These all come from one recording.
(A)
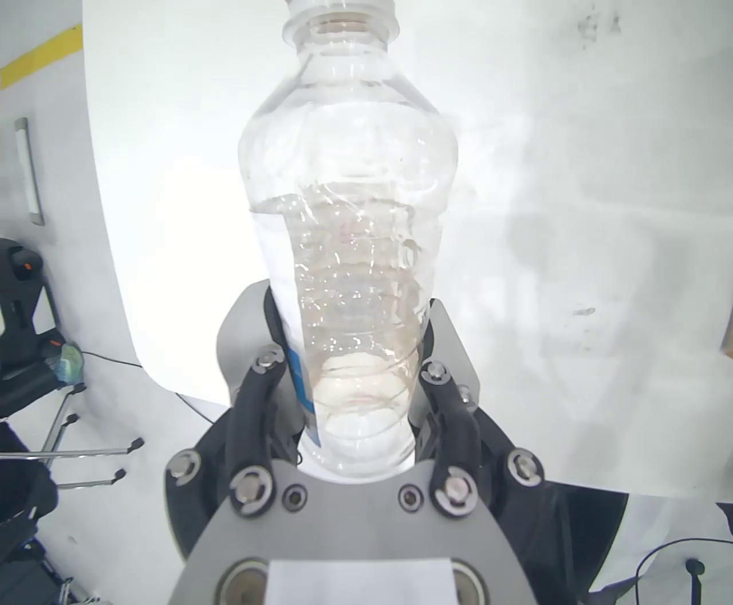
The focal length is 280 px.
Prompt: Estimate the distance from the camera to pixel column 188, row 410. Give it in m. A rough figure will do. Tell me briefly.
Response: It's roughly 1.26 meters from the lens.

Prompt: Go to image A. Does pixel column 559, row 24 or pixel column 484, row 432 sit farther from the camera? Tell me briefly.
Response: Pixel column 559, row 24, by depth.

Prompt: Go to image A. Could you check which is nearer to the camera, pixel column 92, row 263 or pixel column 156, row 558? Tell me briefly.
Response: I'd say pixel column 92, row 263.

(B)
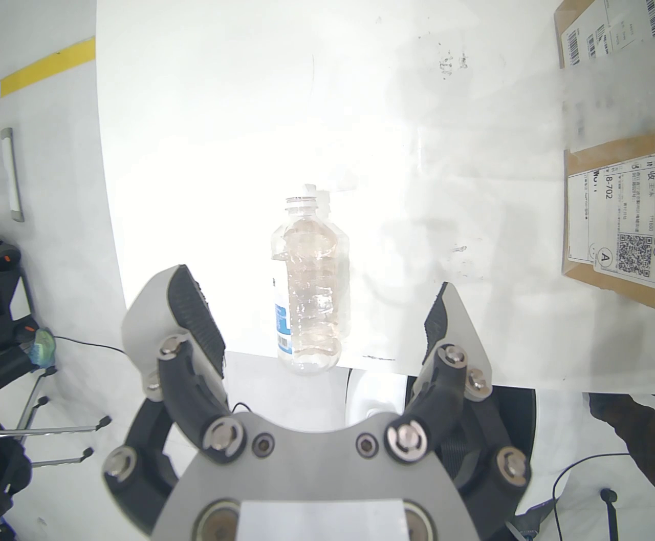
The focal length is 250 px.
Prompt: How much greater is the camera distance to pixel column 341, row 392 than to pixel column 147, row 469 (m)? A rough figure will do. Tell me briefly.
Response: By about 0.98 meters.

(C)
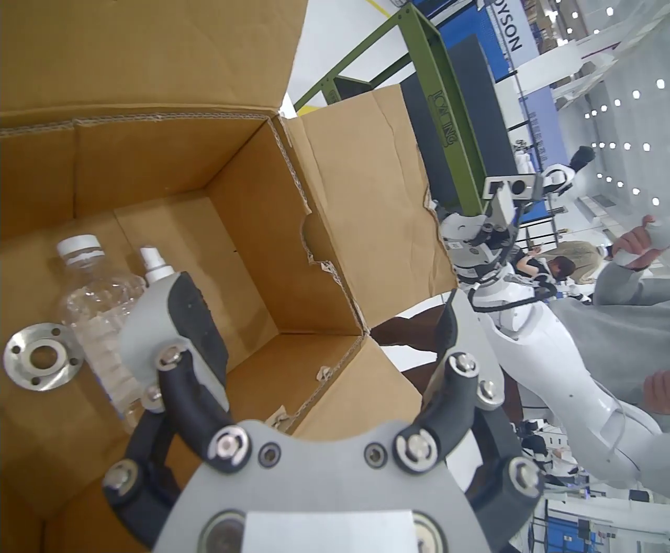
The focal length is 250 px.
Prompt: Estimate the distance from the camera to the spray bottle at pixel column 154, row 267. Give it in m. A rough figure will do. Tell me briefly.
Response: Approximately 0.24 meters.

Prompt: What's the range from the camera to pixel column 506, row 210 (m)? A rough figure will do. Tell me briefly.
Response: The camera is 0.28 meters from pixel column 506, row 210.

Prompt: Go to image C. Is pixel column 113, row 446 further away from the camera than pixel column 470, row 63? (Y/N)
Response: N

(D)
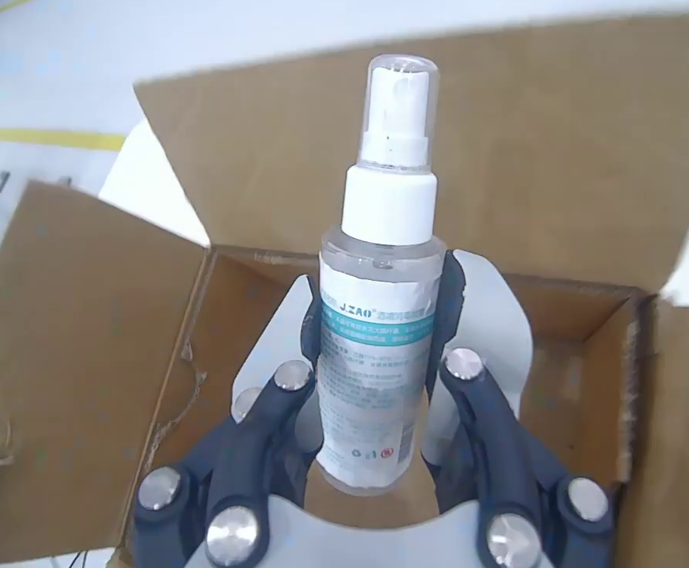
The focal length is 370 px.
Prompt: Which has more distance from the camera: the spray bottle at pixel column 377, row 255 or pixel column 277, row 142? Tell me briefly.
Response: My answer is pixel column 277, row 142.

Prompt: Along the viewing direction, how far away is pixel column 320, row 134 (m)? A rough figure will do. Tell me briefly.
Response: It's about 0.20 meters away.

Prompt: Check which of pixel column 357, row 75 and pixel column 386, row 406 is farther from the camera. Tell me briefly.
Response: pixel column 357, row 75

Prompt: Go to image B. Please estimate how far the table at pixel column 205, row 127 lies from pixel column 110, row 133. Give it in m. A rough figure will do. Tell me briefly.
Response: The distance is about 0.14 meters.

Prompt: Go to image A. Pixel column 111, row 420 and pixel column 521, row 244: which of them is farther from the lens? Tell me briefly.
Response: That's pixel column 111, row 420.

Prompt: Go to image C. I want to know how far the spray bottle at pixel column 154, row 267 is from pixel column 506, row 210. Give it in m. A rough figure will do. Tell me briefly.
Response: ~0.38 meters

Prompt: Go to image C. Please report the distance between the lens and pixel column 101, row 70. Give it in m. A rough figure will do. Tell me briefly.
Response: It's 0.11 meters away.

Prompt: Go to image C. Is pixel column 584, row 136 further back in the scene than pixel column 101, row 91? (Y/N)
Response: Y

